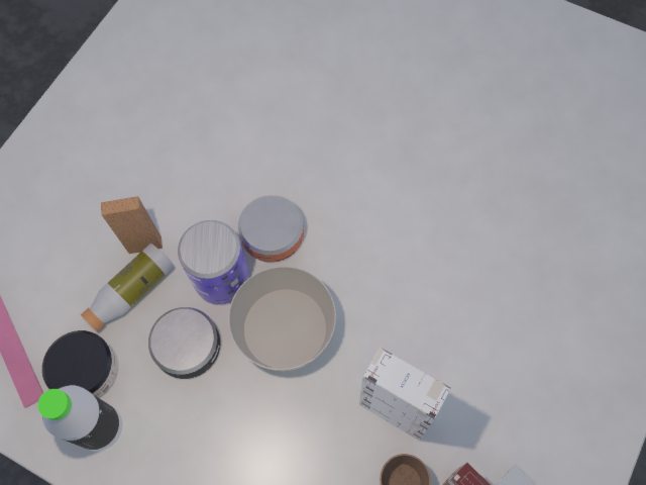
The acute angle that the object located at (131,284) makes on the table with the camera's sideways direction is 47 degrees.
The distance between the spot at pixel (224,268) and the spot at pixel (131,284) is 14cm.
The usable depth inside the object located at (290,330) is 5cm.
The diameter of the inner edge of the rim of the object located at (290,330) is 13cm.
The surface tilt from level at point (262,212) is 0 degrees.
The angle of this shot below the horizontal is 68 degrees.
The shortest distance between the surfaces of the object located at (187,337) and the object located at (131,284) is 4cm.
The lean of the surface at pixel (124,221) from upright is 0 degrees.
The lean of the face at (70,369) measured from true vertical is 90 degrees.
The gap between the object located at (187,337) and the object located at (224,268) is 2cm.
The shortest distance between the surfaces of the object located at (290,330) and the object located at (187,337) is 2cm.
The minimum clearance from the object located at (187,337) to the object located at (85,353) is 5cm.
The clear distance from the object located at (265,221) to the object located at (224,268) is 1cm.
